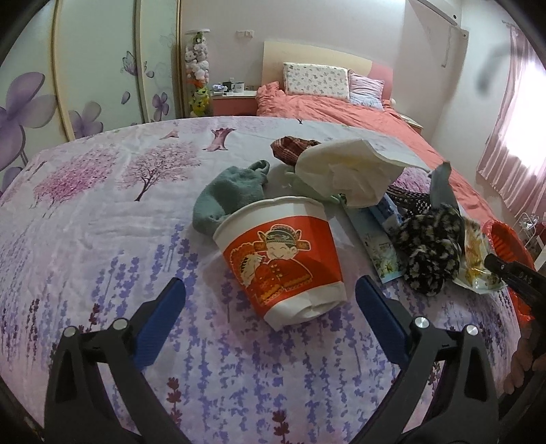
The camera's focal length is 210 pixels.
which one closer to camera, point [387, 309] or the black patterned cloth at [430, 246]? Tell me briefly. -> Point [387, 309] is in front.
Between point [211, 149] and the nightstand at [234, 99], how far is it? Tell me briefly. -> The distance is about 1.707 m.
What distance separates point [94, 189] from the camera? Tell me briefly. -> Approximately 0.215 m.
